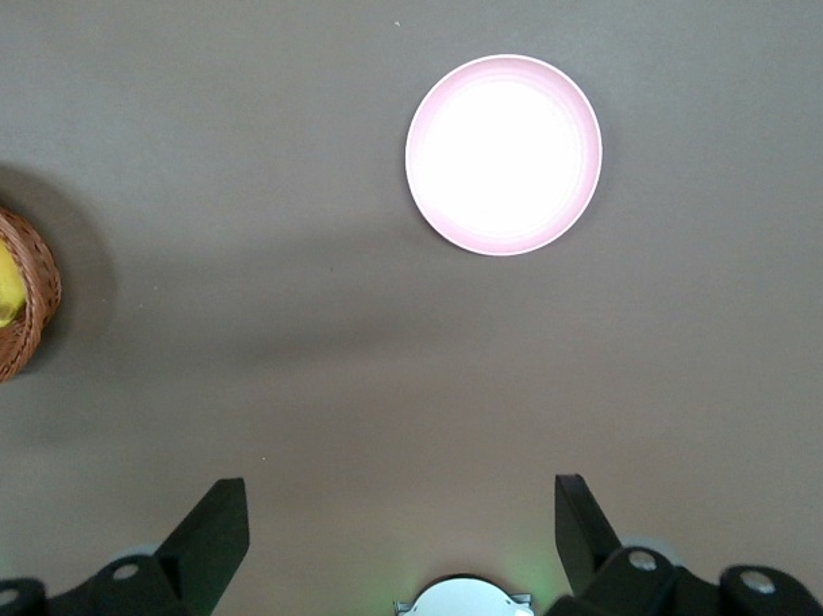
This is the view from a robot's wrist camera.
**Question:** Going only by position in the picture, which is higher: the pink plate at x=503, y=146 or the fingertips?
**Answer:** The pink plate at x=503, y=146.

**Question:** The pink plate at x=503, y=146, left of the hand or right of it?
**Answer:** Right.

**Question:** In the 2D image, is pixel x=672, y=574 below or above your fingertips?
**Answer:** Below.

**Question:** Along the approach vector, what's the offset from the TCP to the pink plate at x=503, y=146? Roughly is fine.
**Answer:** Around 39 cm.

